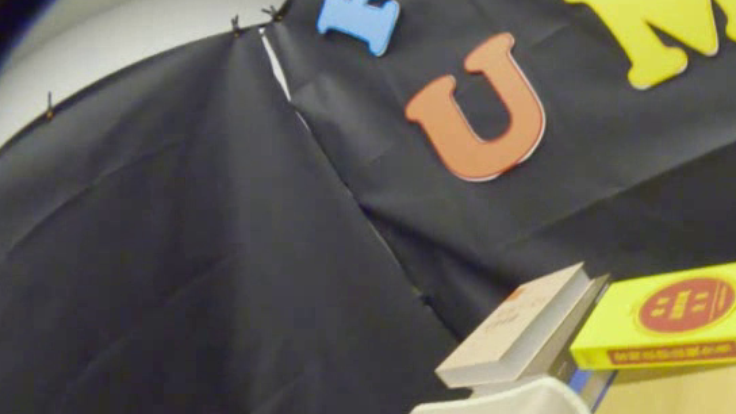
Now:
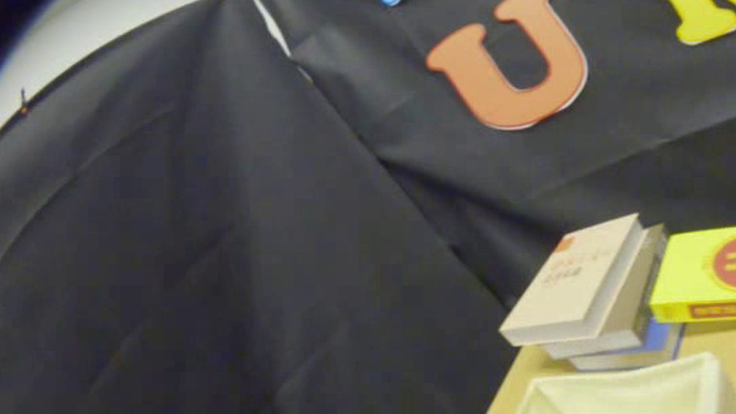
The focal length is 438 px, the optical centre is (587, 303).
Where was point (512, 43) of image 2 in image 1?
[478, 95]
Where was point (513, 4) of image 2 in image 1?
[480, 55]
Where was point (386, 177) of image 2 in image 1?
[367, 226]
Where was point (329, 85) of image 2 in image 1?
[322, 132]
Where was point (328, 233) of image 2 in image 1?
[309, 273]
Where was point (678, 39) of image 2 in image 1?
[630, 84]
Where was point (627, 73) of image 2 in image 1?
[582, 121]
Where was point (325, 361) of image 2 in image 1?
[295, 394]
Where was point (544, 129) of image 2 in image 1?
[507, 180]
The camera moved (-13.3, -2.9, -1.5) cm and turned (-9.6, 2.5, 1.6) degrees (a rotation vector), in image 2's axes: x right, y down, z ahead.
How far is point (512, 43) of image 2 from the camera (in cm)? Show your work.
Same point in image 1: (478, 95)
Lens distortion: too large to triangulate
Depth by eye ~ 75.0 cm
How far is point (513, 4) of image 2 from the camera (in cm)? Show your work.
Same point in image 1: (480, 55)
Lens distortion: too large to triangulate
Depth by eye ~ 68.2 cm
